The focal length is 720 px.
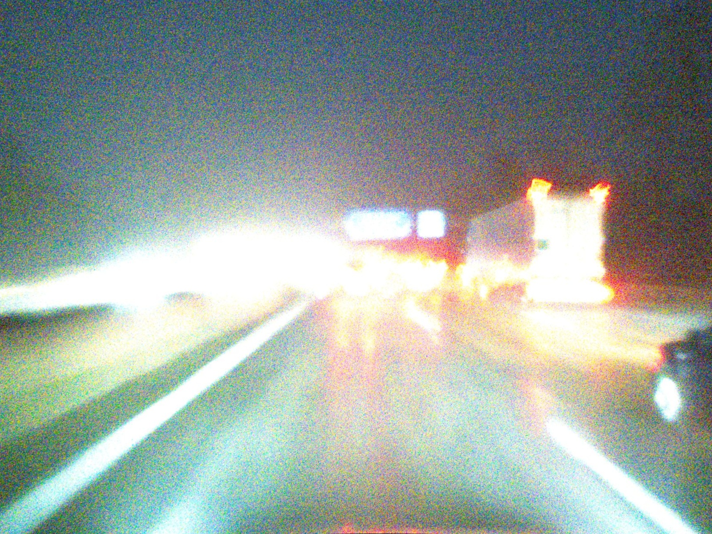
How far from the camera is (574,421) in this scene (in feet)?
22.7

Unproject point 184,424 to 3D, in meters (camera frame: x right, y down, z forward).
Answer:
(-1.67, 1.46, 7.06)

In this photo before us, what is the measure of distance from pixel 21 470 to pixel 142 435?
4.16ft

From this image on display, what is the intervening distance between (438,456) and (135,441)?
2.63 meters

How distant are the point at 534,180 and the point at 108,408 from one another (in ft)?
65.6

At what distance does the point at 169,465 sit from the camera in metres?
5.63

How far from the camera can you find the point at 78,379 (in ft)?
26.0

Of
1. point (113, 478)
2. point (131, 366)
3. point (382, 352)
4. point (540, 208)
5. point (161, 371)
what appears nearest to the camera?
point (113, 478)

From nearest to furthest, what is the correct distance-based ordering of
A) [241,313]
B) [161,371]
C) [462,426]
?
[462,426]
[161,371]
[241,313]

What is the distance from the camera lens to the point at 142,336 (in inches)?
414

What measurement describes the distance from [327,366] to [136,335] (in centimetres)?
279

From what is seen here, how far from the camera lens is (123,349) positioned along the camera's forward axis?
9650mm

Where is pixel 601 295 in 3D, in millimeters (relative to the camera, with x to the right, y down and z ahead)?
(8598, 948, 24948)

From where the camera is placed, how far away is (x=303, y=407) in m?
7.81

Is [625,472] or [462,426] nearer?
[625,472]

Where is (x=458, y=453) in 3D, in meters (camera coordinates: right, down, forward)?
(0.87, 1.50, 6.05)

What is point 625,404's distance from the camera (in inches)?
316

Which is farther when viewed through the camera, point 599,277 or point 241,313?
point 599,277

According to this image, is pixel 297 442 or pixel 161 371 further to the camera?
pixel 161 371

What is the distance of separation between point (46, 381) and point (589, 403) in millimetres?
5806

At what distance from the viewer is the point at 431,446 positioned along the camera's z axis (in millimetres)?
6265

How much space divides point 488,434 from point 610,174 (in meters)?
20.2

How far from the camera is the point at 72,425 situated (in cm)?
693
